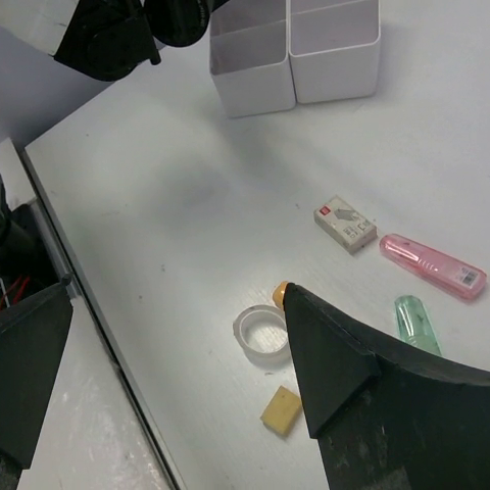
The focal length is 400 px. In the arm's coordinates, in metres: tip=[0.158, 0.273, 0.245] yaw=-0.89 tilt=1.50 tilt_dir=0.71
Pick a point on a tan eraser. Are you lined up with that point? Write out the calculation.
Tan eraser: pixel (279, 415)
Going straight down, the gripper lands at: (284, 417)
Gap right in the picture ≈ -0.005 m
Gap up in the picture ≈ 0.002 m
Picture right, in the arm's axes = (cos(yaw), sin(yaw)) = (cos(-0.89), sin(-0.89)) = (0.629, -0.777)
Picture up, in the arm's axes = (-sin(yaw), cos(yaw)) = (0.777, 0.629)
Move = gap right × picture right + gap up × picture up = -0.005 × (0.629, -0.777) + 0.002 × (0.777, 0.629) = (-0.002, 0.005) m
Target = tip + move = (0.158, 0.273) + (-0.002, 0.005) = (0.156, 0.278) m
Length of the move = √((-0.002)² + 0.005²) = 0.005 m
Lined up (within 0.02 m)? 0.005 < 0.02, so yes
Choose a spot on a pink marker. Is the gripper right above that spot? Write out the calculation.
Pink marker: pixel (451, 275)
Going straight down, the gripper lands at: (284, 417)
Gap right in the picture ≈ 0.149 m
Gap up in the picture ≈ 0.097 m
Picture right, in the arm's axes = (cos(yaw), sin(yaw)) = (cos(-0.89), sin(-0.89)) = (0.629, -0.777)
Picture up, in the arm's axes = (-sin(yaw), cos(yaw)) = (0.777, 0.629)
Move = gap right × picture right + gap up × picture up = 0.149 × (0.629, -0.777) + 0.097 × (0.777, 0.629) = (0.169, -0.055) m
Target = tip + move = (0.158, 0.273) + (0.169, -0.055) = (0.327, 0.218) m
Length of the move = √(0.169² + (-0.055)²) = 0.178 m
Lined up (within 0.02 m)? 0.178 ≥ 0.02, so no
